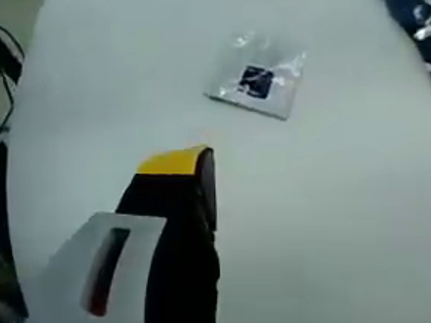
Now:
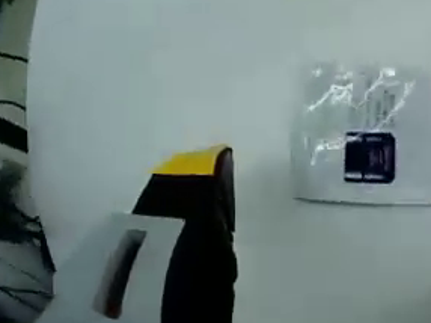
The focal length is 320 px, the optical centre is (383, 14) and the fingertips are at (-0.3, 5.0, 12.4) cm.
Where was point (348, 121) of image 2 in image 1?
[251, 61]
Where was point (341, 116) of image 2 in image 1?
[248, 58]
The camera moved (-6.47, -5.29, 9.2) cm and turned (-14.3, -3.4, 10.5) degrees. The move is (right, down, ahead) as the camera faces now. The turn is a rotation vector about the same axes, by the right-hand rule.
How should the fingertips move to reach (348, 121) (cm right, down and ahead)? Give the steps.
In image 1: (251, 61)
Lens distortion: large, but it has little effect on this depth
With the camera's turn undone = (251, 61) rotated by (14.3, 3.4, -10.5) degrees = (277, 2)
Parallax in y = 2 - 121 = -119 px
Pixels from centre = 2 - 14 = -12 px
Depth = (focal length * move down - pixels from centre * move ahead) / parallax = (320 * (-5.29) - (-12) * 9.2) / (-119) = (-1692.8 - (-110.4)) / (-119) = -1582.4 / (-119) = 13.3 cm
Right of the camera ≈ -1.5 cm
Down from the camera ≈ 4.7 cm
From the fingertips = (right, down, depth) - fingertips = (-1.5, 4.7, 13.3) - (-0.3, 5.0, 12.4) = (-1.2, -0.3, 0.9) cm
Between the fingers? maybe
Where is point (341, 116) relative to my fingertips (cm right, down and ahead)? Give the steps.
In image 1: (248, 58)
Lens distortion: large, but it has little effect on this depth
With the camera's turn undone = (248, 58) rotated by (14.3, 3.4, -10.5) degrees = (274, -1)
Parallax in y = -1 - 116 = -117 px
Pixels from centre = -1 - 14 = -15 px
Depth = (focal length * move down - pixels from centre * move ahead) / parallax = (320 * (-5.29) - (-15) * 9.2) / (-117) = (-1692.8 - (-138)) / (-117) = -1554.8 / (-117) = 13.3 cm
Right of the camera ≈ -1.8 cm
Down from the camera ≈ 4.4 cm
From the fingertips = (right, down, depth) - fingertips = (-1.8, 4.4, 13.3) - (-0.3, 5.0, 12.4) = (-1.5, -0.6, 0.9) cm
Between the fingers? maybe
